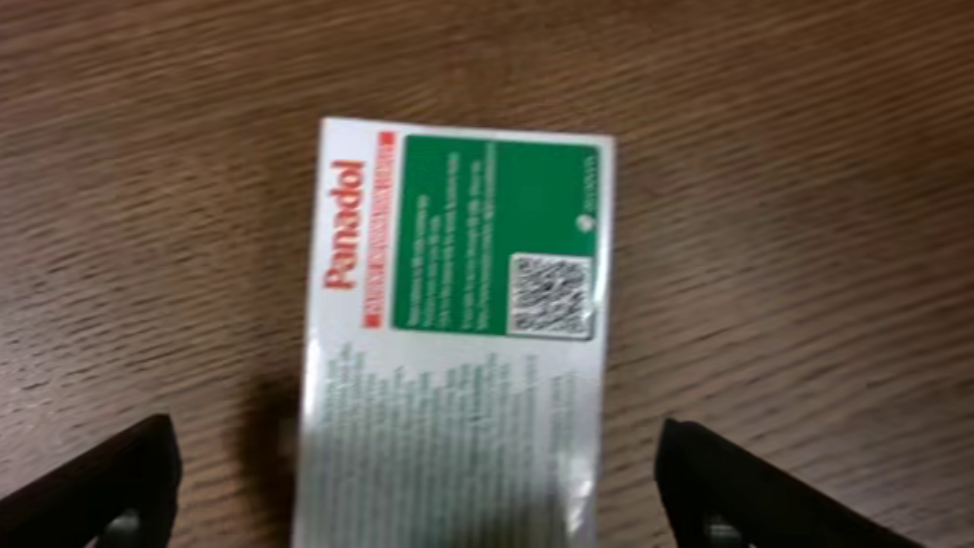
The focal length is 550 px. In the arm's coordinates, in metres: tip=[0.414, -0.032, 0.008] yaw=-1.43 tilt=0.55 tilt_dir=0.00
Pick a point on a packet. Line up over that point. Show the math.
Packet: pixel (458, 289)
Going straight down, the gripper lands at: (431, 444)
Error right in the picture ≈ 0.004 m
Error up in the picture ≈ 0.027 m
Picture right, in the arm's axes = (cos(yaw), sin(yaw)) = (cos(-1.43), sin(-1.43)) = (0.140, -0.990)
Picture up, in the arm's axes = (-sin(yaw), cos(yaw)) = (0.990, 0.140)
Move = error right * picture right + error up * picture up = 0.004 * (0.140, -0.990) + 0.027 * (0.990, 0.140) = (0.027, 0.000) m
New position = tip + move = (0.414, -0.032) + (0.027, 0.000) = (0.441, -0.032) m
Distance to move = sqrt(0.027^2 + 0.000^2) = 0.027 m
Lined up before the move (within 0.02 m)? 0.027 >= 0.02, so no
